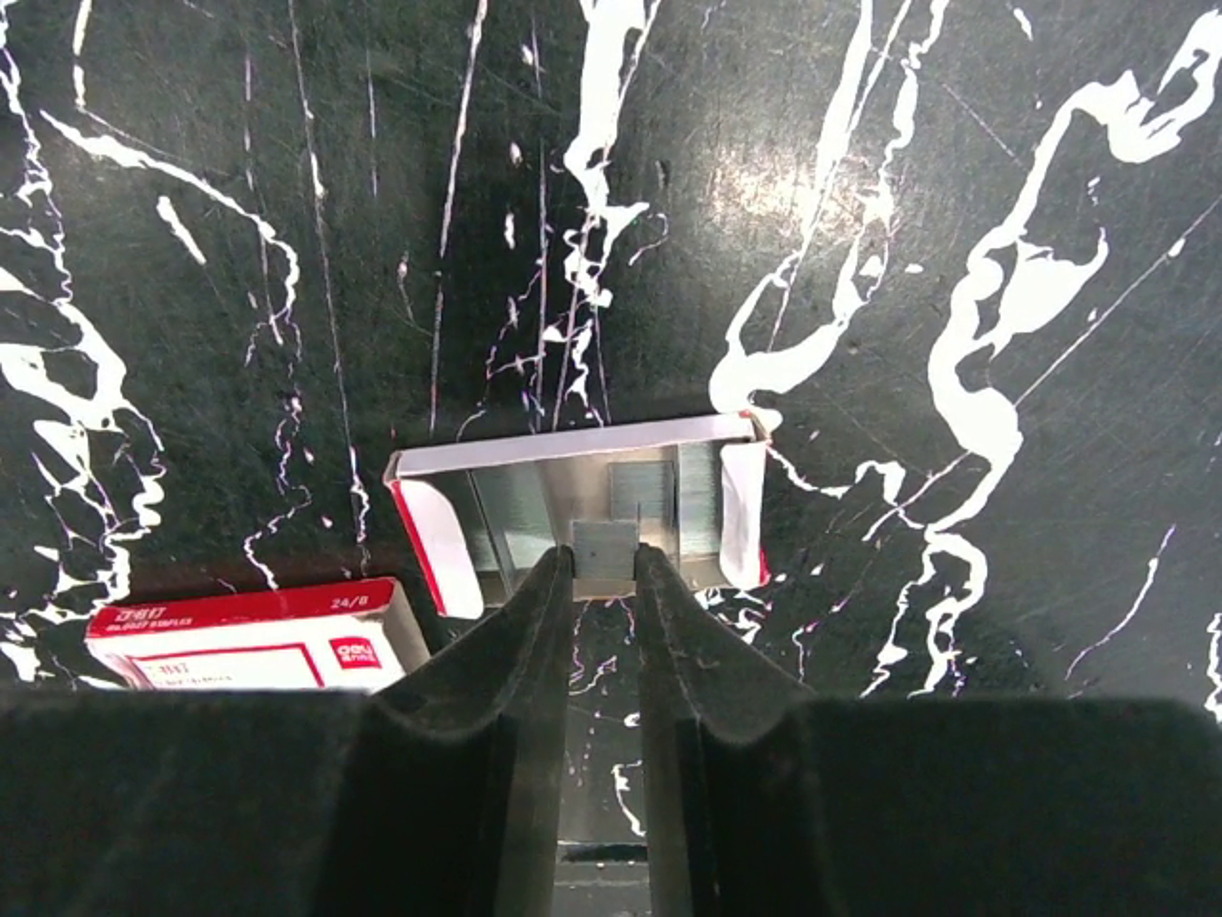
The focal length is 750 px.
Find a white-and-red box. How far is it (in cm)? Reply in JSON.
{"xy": [346, 635], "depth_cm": 16.1}
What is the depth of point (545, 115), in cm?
10.9
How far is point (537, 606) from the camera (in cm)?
10.9
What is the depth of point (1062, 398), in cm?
14.2
